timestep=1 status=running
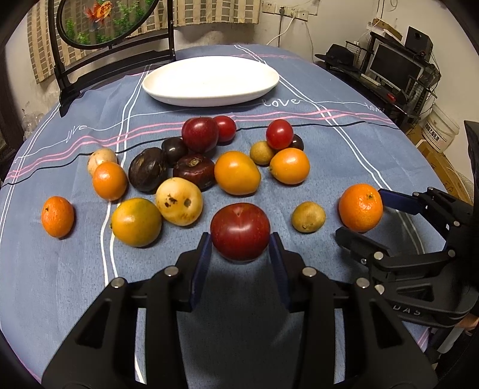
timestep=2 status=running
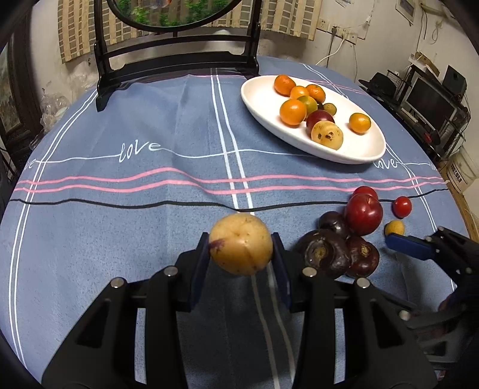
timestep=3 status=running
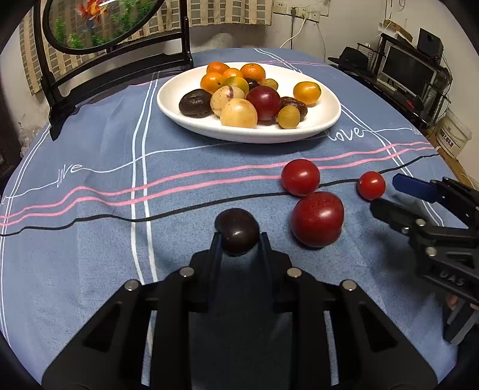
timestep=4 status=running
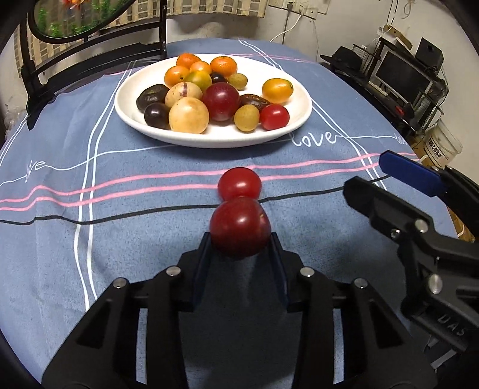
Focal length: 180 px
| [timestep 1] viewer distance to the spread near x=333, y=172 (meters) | 0.192 |
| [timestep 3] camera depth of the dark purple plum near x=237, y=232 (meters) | 0.113 |
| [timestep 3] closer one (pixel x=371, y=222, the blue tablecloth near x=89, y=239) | blue tablecloth near x=89, y=239 |
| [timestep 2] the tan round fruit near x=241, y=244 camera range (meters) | 0.098 |
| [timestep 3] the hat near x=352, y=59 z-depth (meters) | 0.759 |
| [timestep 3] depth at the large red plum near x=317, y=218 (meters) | 0.107 |
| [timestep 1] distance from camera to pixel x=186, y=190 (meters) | 0.132 |
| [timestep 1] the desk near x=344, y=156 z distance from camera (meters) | 0.210 |
